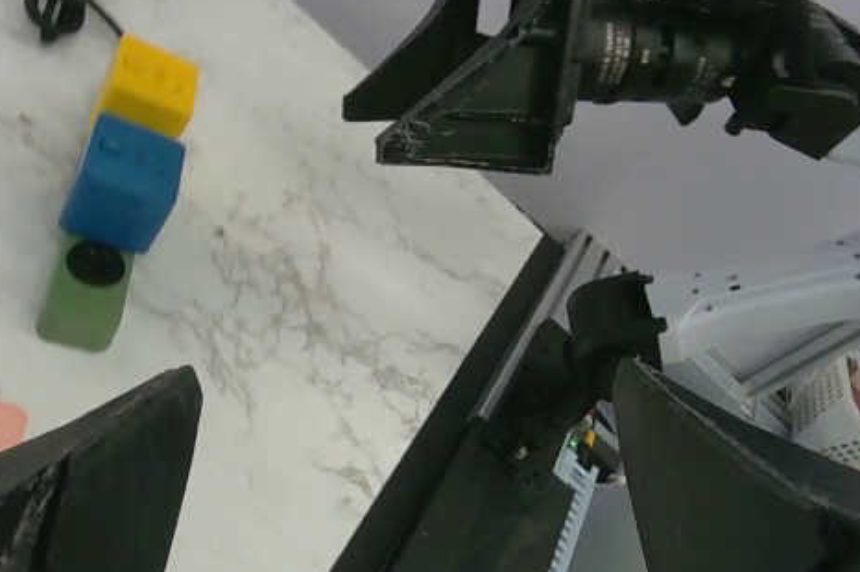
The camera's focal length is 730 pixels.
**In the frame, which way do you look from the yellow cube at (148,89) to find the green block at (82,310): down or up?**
Down.

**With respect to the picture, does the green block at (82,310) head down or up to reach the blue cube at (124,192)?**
Up.

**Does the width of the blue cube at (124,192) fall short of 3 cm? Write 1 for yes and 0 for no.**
0

